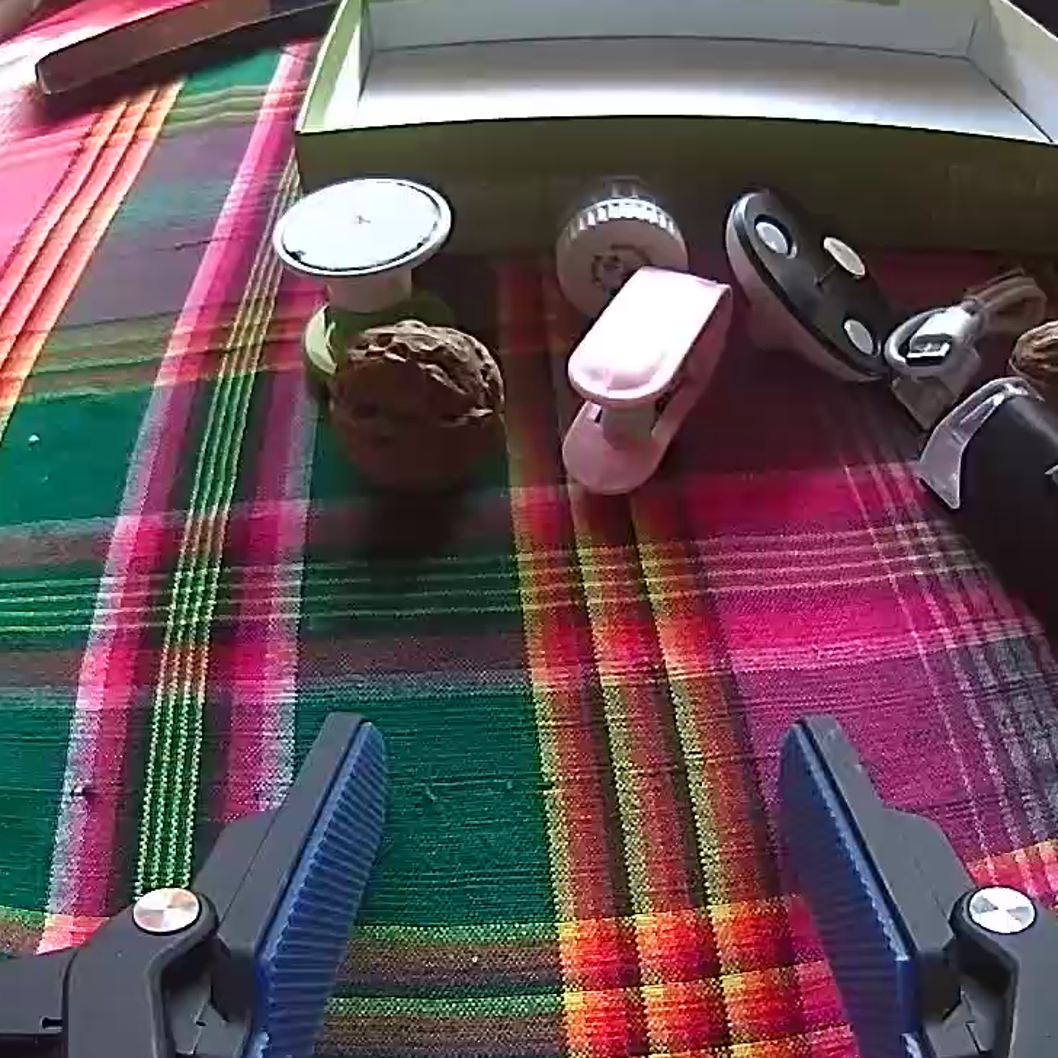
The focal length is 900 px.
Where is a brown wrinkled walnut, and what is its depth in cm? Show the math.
Position in the image: (414, 396)
Edge pixels: (330, 406), (502, 406)
Span in the image = 502 - 330 = 172 px
Real span: about 2.9 cm
Distance from the camera = focal length * real span / span in the image = 900 * 2.9 / 172 = 15.2 cm
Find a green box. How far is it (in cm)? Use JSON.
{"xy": [801, 41], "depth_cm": 30.0}
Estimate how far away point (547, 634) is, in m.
0.140
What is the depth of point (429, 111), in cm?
25.4
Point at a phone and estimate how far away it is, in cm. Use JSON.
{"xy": [276, 9], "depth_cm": 30.8}
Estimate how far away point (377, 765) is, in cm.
11.6
